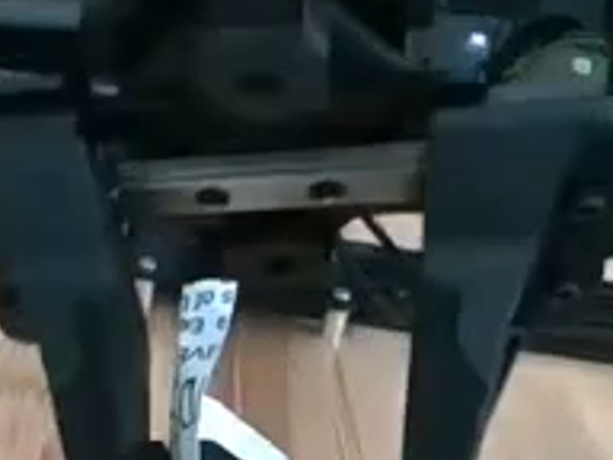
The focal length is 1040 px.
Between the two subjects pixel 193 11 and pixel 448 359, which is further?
pixel 193 11

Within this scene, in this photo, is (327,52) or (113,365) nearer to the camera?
(113,365)

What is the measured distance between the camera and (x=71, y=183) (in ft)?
0.547

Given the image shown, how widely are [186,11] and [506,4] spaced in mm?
1021

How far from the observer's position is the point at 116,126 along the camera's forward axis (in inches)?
7.29

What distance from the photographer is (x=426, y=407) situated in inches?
6.11

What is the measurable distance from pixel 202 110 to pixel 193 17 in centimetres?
1.6

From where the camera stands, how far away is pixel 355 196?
192mm

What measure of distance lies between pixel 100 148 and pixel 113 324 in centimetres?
3.6

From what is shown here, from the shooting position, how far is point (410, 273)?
633 mm

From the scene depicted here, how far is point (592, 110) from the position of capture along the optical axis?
6.50 inches

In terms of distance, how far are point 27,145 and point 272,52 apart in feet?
0.147

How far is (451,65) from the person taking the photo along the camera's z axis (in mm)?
185

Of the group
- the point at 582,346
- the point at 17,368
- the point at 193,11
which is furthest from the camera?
the point at 582,346

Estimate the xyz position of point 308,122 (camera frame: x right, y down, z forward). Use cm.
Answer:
(-0.1, -1.8, 18.6)

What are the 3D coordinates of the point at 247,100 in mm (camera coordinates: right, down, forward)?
(-11, -22, 184)

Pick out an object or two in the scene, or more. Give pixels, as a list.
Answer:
- packet [186, 413]

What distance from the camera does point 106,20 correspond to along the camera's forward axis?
0.593 ft
